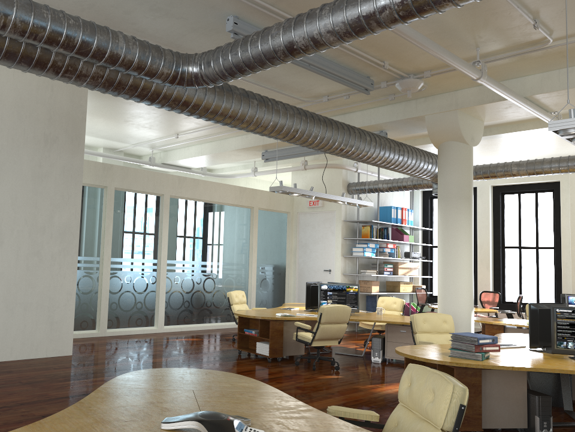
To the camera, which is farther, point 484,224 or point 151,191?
point 484,224

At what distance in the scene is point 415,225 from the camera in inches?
664

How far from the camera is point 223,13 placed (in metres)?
6.06

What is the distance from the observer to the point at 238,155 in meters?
12.7

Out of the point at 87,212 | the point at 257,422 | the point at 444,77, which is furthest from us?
the point at 87,212

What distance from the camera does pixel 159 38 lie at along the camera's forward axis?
665 centimetres

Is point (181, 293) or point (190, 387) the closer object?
point (190, 387)

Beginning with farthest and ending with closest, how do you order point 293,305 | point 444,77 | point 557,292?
point 557,292 → point 293,305 → point 444,77

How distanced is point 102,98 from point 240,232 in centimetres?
545

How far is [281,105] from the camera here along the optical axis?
7.24 m

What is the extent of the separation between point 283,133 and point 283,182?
1148 centimetres

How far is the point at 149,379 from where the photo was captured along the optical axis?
3.72 metres

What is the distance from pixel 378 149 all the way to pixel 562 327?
12.3ft

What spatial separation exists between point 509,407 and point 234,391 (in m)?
3.51

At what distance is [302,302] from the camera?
14.6 metres

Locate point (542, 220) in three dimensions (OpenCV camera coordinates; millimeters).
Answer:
(8819, 153, 21055)

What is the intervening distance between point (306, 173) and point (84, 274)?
700 cm

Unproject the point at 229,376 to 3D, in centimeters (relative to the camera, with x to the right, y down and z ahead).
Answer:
(-44, 122, 406)

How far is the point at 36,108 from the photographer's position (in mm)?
7703

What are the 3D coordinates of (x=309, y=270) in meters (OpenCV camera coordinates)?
(0.55, 1.46, 14.55)

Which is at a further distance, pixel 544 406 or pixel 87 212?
pixel 87 212

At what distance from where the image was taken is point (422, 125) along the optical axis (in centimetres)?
1003

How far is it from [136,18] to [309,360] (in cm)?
599
